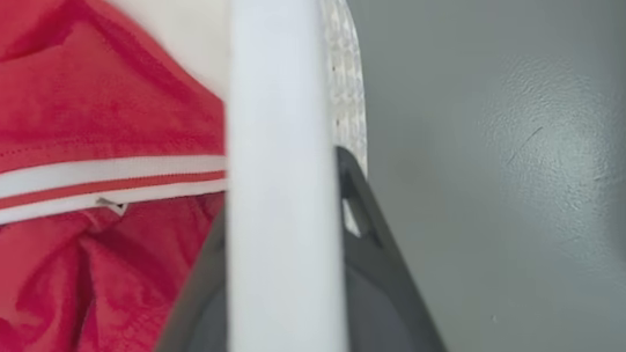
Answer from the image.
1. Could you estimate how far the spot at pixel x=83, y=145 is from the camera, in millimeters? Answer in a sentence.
The distance between the lens and the spot at pixel x=83, y=145 is 145 millimeters.
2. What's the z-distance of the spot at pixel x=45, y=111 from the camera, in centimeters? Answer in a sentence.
The z-distance from the camera to the spot at pixel x=45, y=111 is 14.4 centimeters.
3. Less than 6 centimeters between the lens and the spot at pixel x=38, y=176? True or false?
False
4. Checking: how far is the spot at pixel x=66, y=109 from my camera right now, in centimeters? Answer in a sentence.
The range from the camera to the spot at pixel x=66, y=109 is 14.6 centimeters.
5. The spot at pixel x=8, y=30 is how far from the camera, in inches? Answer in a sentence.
The distance from the camera to the spot at pixel x=8, y=30 is 5.8 inches.
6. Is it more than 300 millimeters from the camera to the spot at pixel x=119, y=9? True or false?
False
